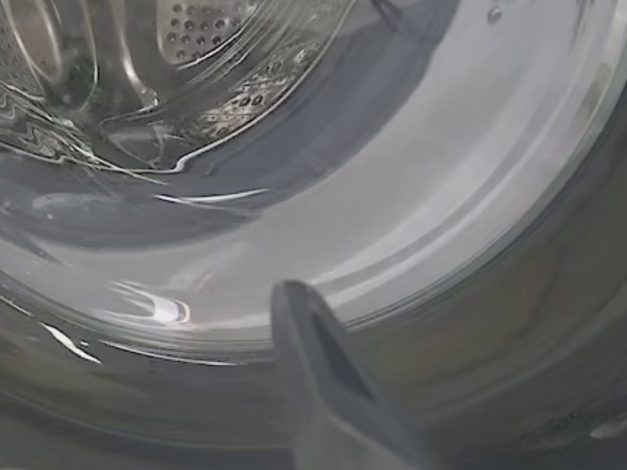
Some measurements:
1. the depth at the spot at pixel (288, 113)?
About 43.3 centimetres
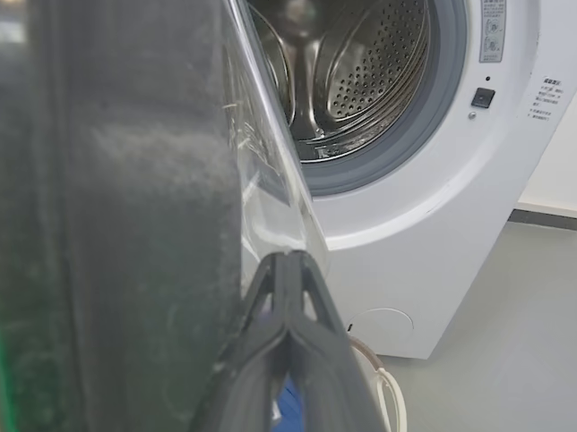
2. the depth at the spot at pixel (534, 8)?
About 45.8 centimetres
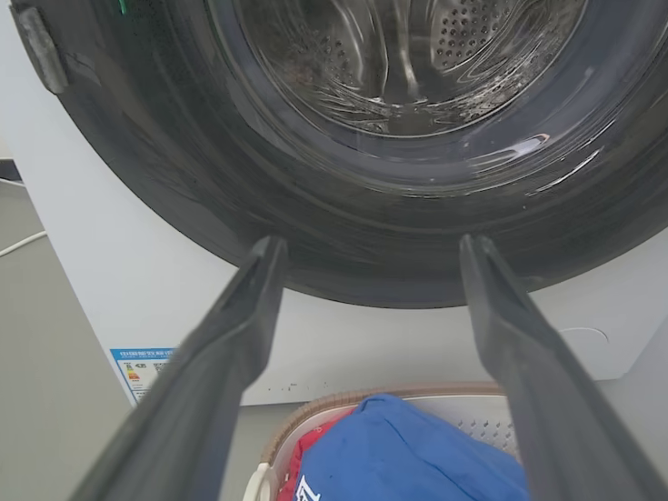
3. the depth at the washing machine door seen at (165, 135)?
About 29.1 centimetres
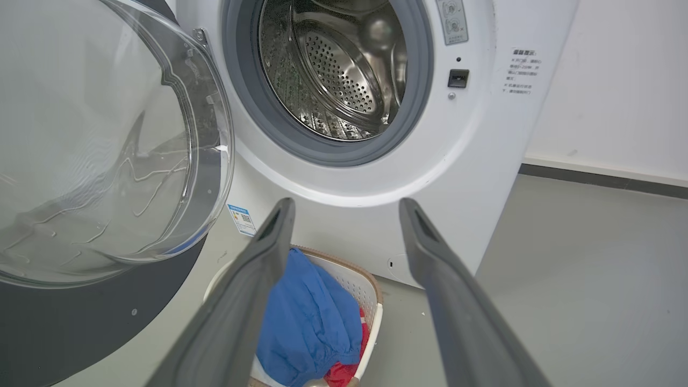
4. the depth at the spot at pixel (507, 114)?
About 31.5 centimetres
